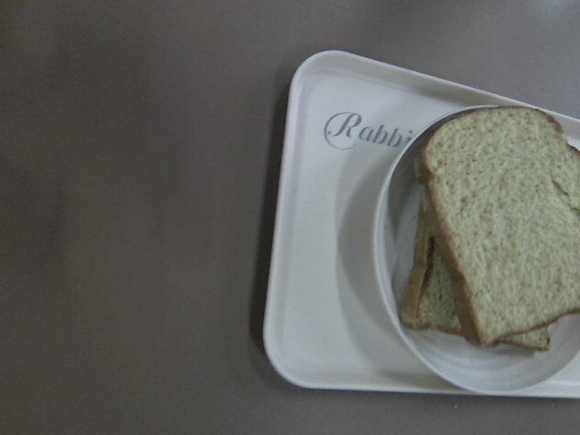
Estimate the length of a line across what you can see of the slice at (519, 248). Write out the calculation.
Real size ≈ 14.5 cm
Opposite edges: (485, 109), (538, 326)
Size in pixels = √((538 − 485)² + (326 − 109)²) = 223 px
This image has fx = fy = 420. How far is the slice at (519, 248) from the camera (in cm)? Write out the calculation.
Distance = focal length × real size / size in pixels = 420 × 14.5 / 223 = 27.3 cm
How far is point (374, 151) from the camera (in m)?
0.301
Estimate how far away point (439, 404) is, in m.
0.301
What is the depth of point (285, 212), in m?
0.277
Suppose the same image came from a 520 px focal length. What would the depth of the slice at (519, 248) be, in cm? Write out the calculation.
Distance = focal length × real size / size in pixels = 520 × 14.5 / 223 = 33.8 cm
